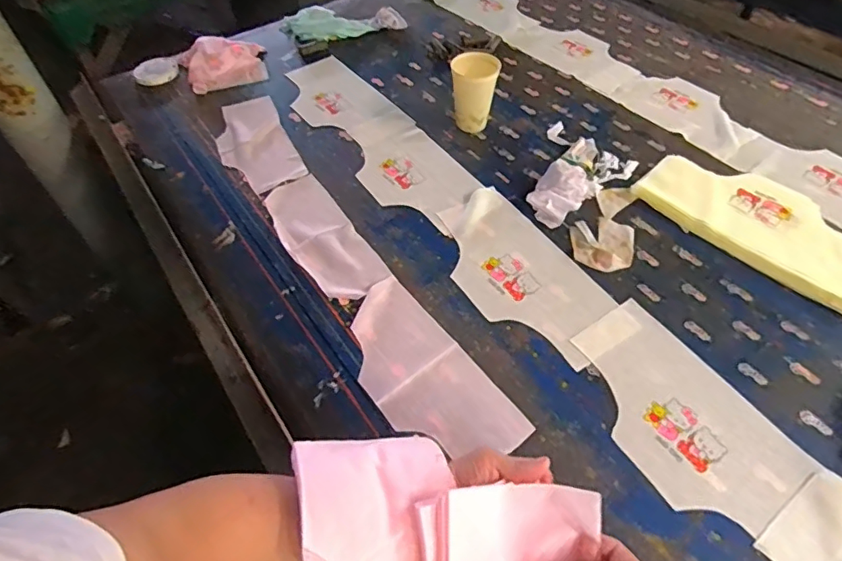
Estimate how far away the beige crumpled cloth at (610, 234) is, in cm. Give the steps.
Edges: (604, 188), (604, 272)
Actual span ~ 13.2 cm
Span in the image = 272 - 188 = 84 px
Focal length ~ 520 px
Depth = focal length * actual span / span in the image = 520 * 13.2 / 84 = 81.7 cm
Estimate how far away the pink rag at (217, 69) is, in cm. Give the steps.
Edges: (182, 65), (262, 47)
Actual span ~ 18.3 cm
Span in the image = sqrt((262 - 182)**2 + (65 - 47)**2) = 82 px
Depth = focal length * actual span / span in the image = 520 * 18.3 / 82 = 116.0 cm
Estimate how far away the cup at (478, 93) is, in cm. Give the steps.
Edges: (484, 52), (463, 131)
Actual span ~ 15.4 cm
Span in the image = sqrt((484 - 463)**2 + (131 - 52)**2) = 82 px
Depth = focal length * actual span / span in the image = 520 * 15.4 / 82 = 97.7 cm
